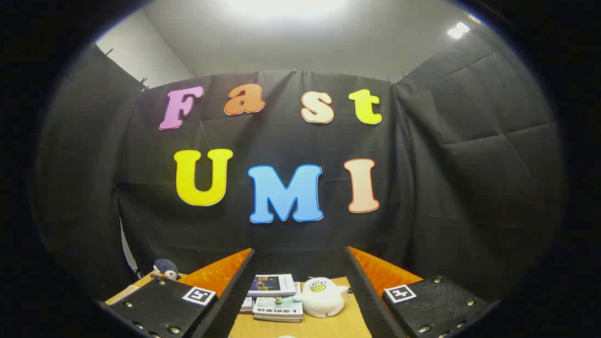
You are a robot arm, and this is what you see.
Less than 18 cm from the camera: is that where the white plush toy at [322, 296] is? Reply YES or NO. NO
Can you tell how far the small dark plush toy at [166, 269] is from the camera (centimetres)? In this image, the depth of the small dark plush toy at [166, 269] is roughly 42.7 cm.
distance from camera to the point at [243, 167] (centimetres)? The point at [243, 167] is at a depth of 87.8 cm.
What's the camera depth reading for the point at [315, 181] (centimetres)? Measured from the camera, the point at [315, 181] is 88.6 cm away.
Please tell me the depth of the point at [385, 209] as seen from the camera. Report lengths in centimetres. Relative to the camera, the point at [385, 209] sits at a depth of 88.2 cm.
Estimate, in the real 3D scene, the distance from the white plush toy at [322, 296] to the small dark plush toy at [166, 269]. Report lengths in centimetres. The white plush toy at [322, 296] and the small dark plush toy at [166, 269] sit about 57.7 cm from each other.
